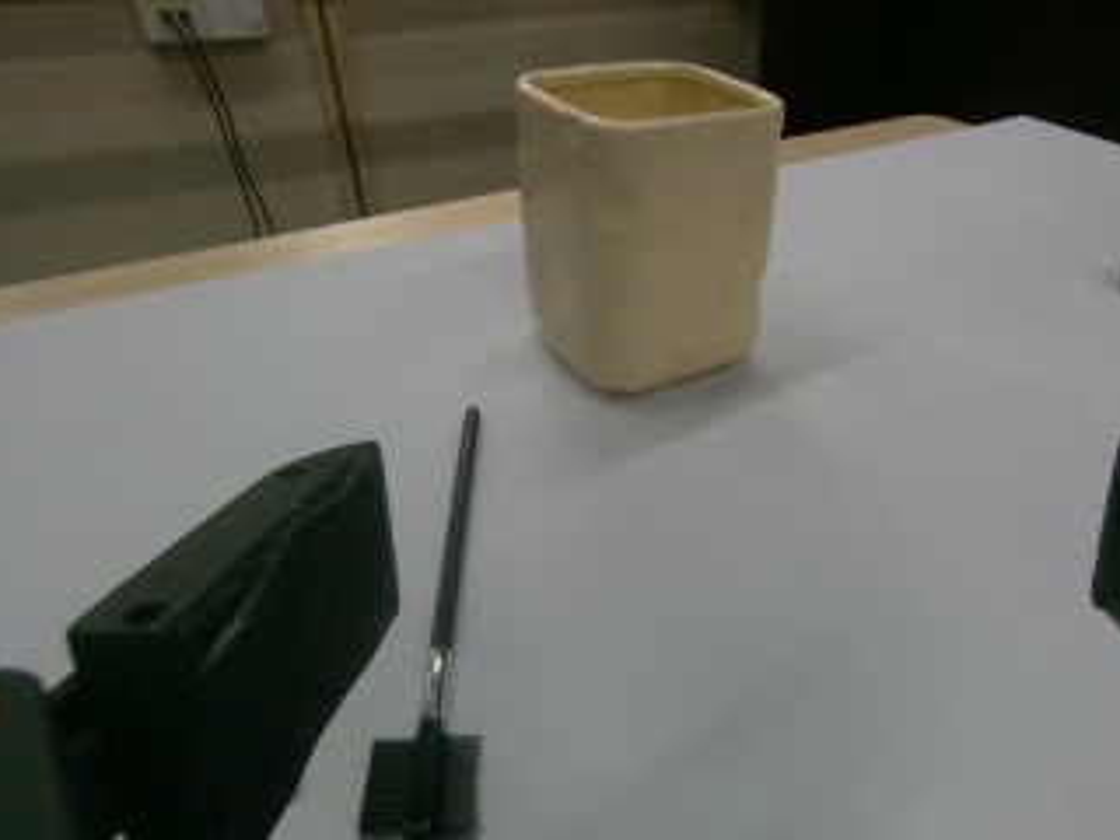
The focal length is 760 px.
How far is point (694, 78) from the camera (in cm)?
30.7
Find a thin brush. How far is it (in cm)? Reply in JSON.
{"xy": [407, 782], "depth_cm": 17.7}
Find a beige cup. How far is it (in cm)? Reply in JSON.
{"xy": [645, 134], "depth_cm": 24.0}
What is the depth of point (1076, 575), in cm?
24.1
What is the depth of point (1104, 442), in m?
0.297
